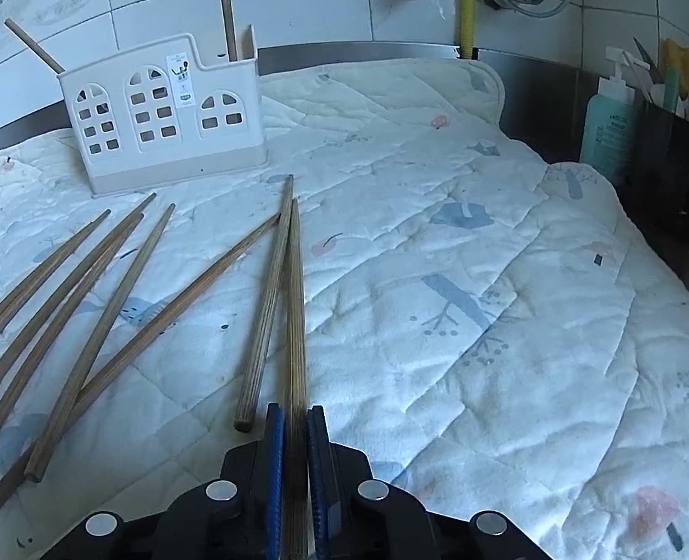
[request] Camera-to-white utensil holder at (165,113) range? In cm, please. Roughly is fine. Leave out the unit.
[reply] 30
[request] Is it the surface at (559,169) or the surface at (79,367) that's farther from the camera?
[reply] surface at (559,169)
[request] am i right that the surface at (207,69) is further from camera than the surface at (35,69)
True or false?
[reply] false
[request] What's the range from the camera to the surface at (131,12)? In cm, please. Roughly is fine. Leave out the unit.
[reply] 36
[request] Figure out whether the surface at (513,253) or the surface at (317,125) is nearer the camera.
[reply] surface at (513,253)
